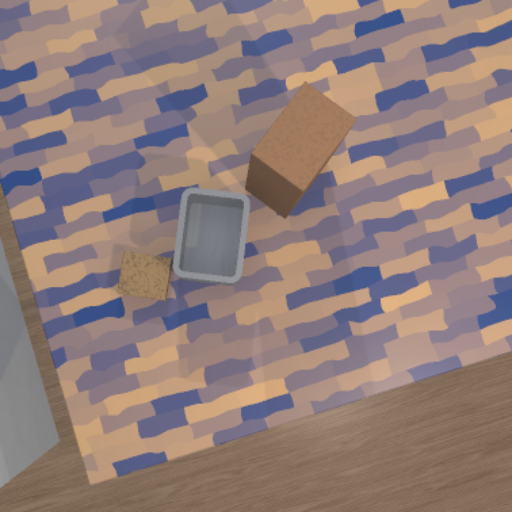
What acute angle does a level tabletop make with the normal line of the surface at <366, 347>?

Roughly 90 deg.

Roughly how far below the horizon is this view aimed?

Roughly 85 deg.

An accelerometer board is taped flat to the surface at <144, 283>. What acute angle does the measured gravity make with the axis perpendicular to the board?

Roughly 0 deg.

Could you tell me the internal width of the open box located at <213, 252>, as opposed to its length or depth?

Roughly 3 inches.

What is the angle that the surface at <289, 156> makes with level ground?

Roughly 0 deg.

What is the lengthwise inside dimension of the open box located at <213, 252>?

Roughly 4 inches.

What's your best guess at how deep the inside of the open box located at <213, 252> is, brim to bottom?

Roughly 3 inches.

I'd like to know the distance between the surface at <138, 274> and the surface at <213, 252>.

Roughly 4 inches.

